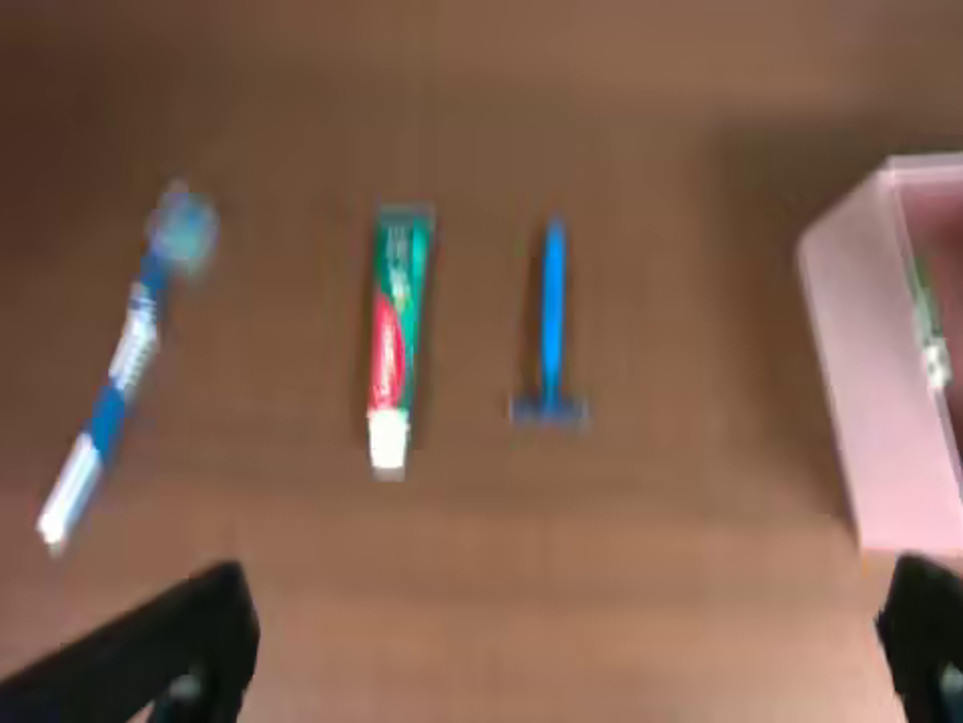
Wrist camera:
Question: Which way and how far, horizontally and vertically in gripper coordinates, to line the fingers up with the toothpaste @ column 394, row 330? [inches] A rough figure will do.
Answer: 4 in to the left, 3 in down.

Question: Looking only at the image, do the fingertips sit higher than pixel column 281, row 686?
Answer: Yes.

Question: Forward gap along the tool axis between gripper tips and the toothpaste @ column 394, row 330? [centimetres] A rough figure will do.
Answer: Roughly 25 cm.

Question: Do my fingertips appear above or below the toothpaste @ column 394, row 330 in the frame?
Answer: Below.

